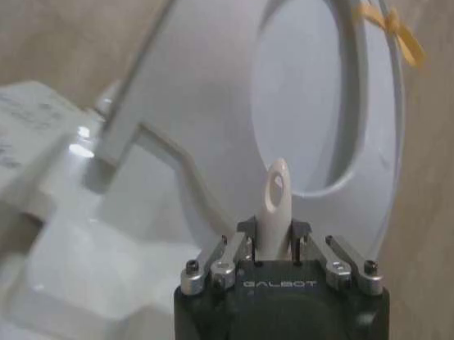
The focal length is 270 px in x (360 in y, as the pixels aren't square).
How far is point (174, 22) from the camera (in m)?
0.259
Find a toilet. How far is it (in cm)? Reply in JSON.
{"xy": [312, 73], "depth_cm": 43.9}
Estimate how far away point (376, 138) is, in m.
0.400
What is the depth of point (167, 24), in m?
0.256
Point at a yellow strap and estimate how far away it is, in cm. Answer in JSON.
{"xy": [412, 51], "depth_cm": 49.9}
